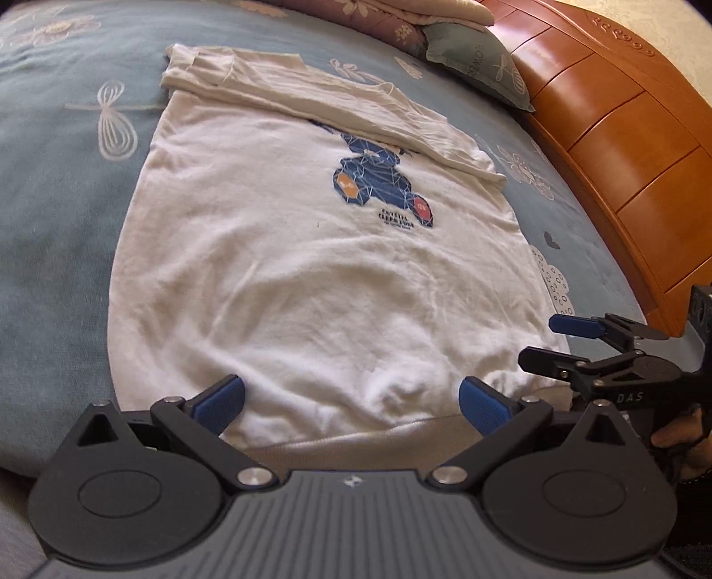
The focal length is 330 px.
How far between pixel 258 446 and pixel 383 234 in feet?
0.574

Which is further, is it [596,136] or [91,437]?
[596,136]

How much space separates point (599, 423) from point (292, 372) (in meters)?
0.139

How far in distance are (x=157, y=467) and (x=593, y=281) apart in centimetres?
61.7

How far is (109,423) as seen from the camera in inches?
2.78

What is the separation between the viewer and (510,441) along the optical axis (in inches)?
2.79

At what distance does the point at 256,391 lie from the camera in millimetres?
151

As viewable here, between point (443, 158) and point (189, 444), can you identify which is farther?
point (443, 158)

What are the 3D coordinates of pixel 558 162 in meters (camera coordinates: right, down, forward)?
(0.632, -0.423, 0.809)

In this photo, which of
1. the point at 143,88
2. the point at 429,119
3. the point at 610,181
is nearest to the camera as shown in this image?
the point at 143,88

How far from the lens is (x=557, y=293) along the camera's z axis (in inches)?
14.55

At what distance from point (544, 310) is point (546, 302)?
16mm

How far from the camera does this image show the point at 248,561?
1.45 inches

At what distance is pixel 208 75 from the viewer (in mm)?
249

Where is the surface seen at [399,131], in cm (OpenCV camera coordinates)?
(5.6, -19.9, 35.2)

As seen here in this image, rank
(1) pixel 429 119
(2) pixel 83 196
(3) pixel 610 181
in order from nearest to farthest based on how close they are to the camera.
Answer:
(2) pixel 83 196 → (1) pixel 429 119 → (3) pixel 610 181

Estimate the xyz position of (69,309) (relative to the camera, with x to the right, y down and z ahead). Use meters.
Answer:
(-0.145, 0.004, 0.123)

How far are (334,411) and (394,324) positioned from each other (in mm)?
77

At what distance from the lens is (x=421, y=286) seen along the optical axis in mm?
239

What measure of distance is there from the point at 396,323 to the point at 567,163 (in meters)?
0.937

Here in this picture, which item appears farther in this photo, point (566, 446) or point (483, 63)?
point (483, 63)

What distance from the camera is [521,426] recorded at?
7.8 centimetres

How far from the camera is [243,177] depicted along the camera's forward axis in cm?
21.7
